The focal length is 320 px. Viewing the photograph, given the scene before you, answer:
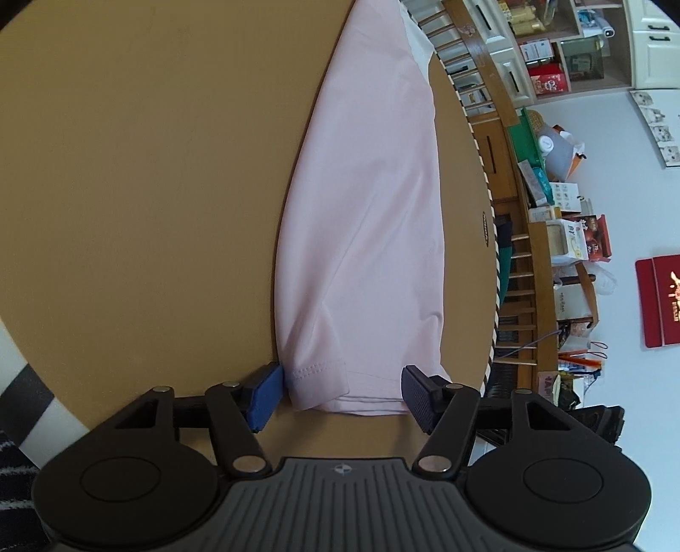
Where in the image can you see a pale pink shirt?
(366, 238)

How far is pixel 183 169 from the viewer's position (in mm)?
126

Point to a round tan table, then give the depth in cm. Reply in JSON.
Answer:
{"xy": [136, 204], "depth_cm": 10.8}

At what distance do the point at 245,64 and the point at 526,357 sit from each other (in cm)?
92.5

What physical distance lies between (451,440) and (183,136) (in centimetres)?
16.3

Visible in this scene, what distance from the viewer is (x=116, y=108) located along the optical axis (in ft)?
0.314

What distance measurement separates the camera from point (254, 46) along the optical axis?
15.8 centimetres

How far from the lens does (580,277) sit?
2.667 feet

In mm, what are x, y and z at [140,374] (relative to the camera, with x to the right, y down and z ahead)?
(-81, 31, 106)

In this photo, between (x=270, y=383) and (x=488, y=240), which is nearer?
(x=270, y=383)

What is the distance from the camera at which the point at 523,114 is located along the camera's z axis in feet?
3.084

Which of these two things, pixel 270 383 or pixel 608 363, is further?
pixel 608 363

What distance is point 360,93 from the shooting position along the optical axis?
23.7cm

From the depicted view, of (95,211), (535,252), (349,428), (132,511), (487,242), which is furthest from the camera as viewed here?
(535,252)

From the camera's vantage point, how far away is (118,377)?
98mm

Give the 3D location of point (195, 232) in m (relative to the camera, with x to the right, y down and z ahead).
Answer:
(-0.067, -0.029, 0.131)

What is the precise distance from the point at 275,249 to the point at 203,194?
5.0 centimetres

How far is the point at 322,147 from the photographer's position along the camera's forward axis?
195 millimetres

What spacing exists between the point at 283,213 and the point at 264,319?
0.061 metres
